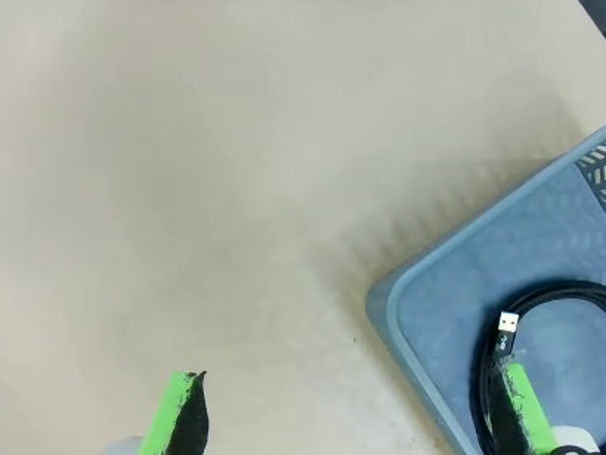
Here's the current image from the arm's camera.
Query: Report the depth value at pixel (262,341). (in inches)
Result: 14.0
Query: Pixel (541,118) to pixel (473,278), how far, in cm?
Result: 13.9
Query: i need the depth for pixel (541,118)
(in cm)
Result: 38.2
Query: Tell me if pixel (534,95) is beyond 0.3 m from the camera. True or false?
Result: True.
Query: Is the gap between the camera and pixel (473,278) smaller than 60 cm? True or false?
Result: True.
